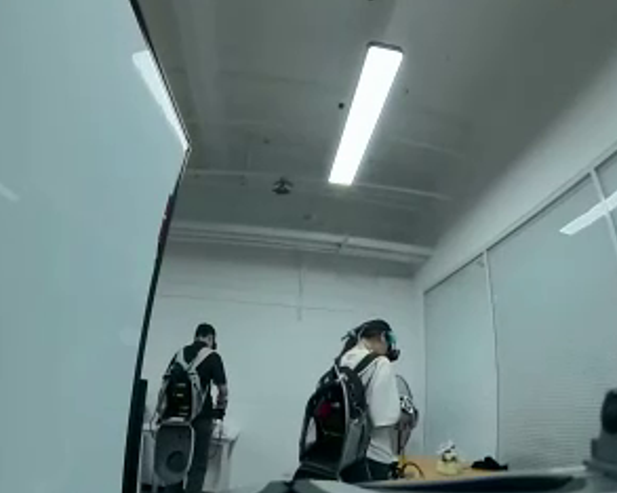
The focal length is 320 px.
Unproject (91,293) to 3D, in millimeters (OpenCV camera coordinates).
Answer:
(-374, 69, 472)

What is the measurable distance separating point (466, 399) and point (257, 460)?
207.1 cm

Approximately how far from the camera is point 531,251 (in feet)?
7.245

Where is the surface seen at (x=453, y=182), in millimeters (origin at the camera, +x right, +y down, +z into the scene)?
(1639, -764, 3551)

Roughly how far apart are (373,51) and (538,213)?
1.645 m

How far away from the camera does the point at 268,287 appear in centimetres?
366.4

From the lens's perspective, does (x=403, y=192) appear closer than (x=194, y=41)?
No

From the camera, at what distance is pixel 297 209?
3898 millimetres

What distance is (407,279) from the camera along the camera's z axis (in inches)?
149.94

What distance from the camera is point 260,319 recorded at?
3.454m

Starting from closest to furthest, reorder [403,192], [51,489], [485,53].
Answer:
[51,489] < [485,53] < [403,192]

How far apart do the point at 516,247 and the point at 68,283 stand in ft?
9.284

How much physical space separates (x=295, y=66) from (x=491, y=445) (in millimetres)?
3547

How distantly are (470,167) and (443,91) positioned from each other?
0.882m

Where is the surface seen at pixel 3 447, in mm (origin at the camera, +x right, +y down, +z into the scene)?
(-382, 231, 237)

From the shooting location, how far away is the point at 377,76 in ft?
6.766

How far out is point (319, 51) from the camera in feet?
8.923

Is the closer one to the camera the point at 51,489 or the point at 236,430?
the point at 51,489

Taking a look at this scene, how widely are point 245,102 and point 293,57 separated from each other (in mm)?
670

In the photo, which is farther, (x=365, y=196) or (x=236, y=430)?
(x=365, y=196)

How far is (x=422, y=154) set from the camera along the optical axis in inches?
134.45

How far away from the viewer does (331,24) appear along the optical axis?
8.257 ft

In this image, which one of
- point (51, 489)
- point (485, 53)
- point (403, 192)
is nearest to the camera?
point (51, 489)
